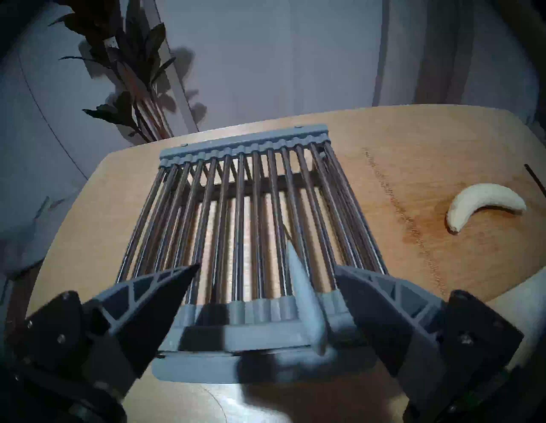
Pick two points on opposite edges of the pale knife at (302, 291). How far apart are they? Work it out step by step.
Real size ≈ 1.1 cm
Edges: (294, 295), (313, 287)
Size in the image = √((313 - 294)² + (295 - 287)²) = 21 px
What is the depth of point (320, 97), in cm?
133.4
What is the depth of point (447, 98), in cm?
141.2
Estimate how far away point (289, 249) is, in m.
0.157
